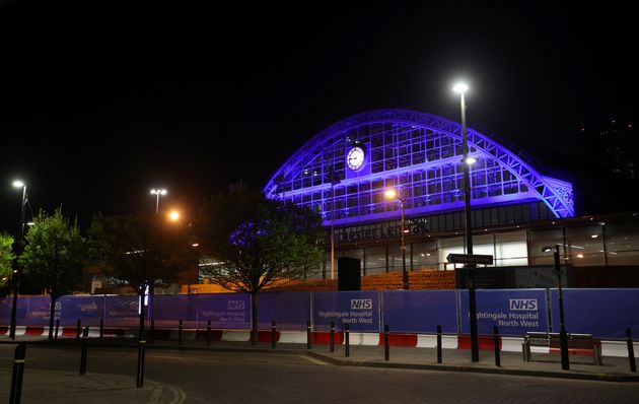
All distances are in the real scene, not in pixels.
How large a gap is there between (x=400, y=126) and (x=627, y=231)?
30.8 m

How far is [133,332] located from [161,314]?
7.80 feet

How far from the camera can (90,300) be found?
34250mm

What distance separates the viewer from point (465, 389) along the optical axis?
1279cm

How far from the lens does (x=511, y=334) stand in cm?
2186

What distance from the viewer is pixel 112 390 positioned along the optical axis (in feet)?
40.3

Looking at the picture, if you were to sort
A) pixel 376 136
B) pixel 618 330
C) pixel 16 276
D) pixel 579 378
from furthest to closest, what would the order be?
pixel 376 136, pixel 16 276, pixel 618 330, pixel 579 378

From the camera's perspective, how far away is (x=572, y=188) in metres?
59.7

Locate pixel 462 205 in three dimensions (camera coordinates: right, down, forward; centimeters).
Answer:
(1541, 38, 6234)

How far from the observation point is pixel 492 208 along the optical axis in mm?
61219

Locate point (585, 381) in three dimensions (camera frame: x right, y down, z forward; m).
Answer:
(6.71, 4.51, 14.52)

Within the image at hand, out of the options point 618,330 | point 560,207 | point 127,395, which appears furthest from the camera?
point 560,207

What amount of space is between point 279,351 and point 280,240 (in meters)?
6.62

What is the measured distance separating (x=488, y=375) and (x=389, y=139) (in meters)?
57.5

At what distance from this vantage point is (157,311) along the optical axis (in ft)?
105

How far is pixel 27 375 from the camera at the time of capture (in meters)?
15.0

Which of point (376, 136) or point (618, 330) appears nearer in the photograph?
point (618, 330)

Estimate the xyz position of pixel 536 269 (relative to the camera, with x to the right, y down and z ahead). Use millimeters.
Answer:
(11975, 3730, 31875)

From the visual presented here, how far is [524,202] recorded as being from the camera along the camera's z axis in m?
60.1

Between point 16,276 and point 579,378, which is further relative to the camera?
point 16,276

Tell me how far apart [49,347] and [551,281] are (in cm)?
2588

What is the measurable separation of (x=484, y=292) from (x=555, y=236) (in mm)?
32062

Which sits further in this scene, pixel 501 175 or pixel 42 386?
pixel 501 175
